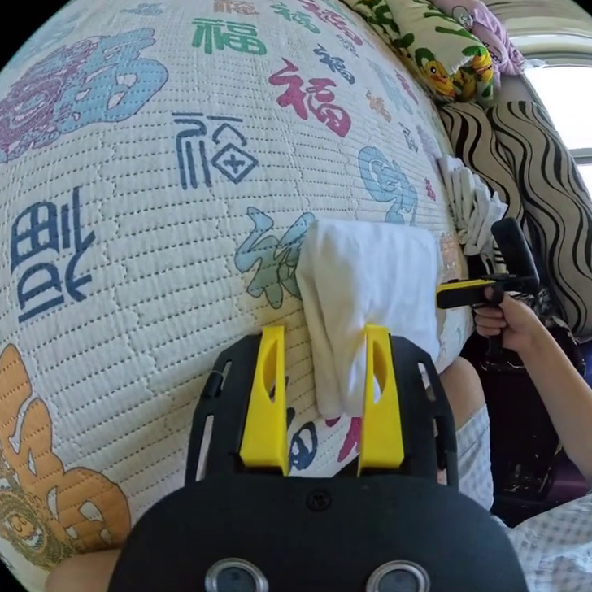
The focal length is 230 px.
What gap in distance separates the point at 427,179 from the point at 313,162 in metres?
0.372

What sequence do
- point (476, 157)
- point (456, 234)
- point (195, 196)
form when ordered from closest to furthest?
point (195, 196), point (456, 234), point (476, 157)

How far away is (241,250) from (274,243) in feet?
0.107

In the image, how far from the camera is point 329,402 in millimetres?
201

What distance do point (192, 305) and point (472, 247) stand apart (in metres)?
0.728

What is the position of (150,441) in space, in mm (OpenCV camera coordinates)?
(-111, 100, 127)

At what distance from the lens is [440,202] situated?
47.8cm

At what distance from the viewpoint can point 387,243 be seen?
0.212 meters

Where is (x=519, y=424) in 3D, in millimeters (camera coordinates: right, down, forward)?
(688, 389, 407)

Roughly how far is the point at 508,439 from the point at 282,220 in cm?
86.3

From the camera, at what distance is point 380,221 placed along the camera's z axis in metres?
0.299

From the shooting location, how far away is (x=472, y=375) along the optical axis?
1.352 feet

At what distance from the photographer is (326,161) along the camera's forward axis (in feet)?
0.812

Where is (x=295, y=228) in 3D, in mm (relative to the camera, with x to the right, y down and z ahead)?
(-1, -64, 216)

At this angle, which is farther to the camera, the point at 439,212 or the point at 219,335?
the point at 439,212

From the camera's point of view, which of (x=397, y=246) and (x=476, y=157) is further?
(x=476, y=157)

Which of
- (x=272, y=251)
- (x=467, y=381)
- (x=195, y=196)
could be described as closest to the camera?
(x=195, y=196)

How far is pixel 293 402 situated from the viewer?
0.653 feet

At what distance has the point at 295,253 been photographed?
0.699 feet

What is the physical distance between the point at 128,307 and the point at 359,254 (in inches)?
7.09

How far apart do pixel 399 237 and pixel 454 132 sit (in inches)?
42.57

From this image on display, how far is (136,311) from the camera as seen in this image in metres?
0.136

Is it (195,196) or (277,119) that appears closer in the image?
(195,196)
